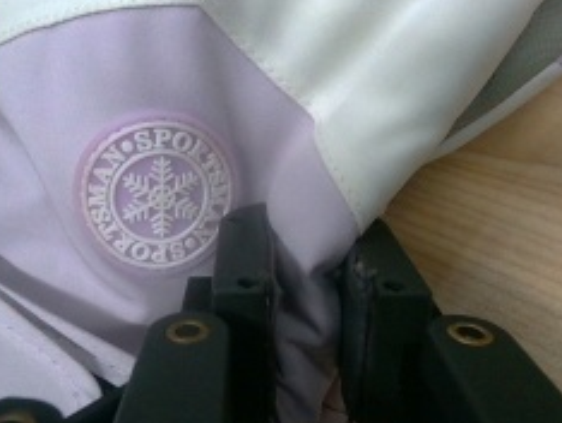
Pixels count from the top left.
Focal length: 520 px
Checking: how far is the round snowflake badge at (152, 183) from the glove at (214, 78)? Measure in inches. 0.8
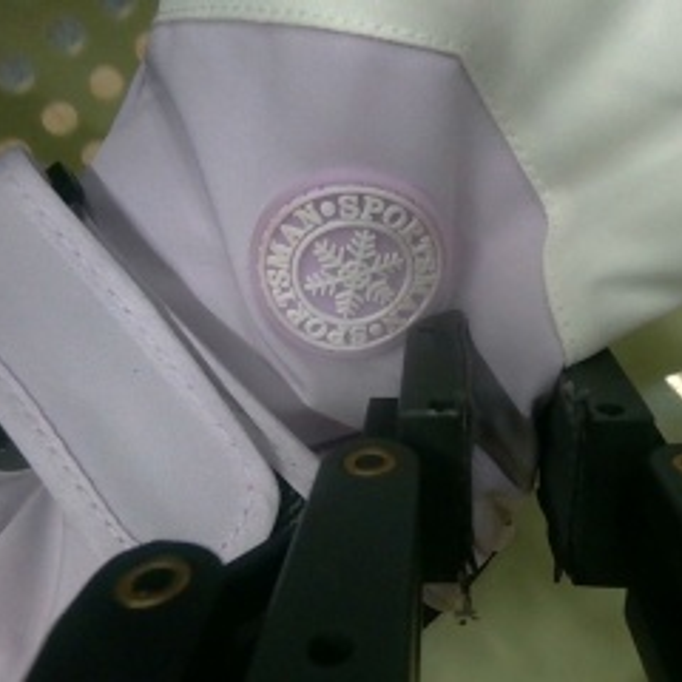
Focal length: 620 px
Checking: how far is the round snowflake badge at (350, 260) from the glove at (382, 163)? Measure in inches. 0.5
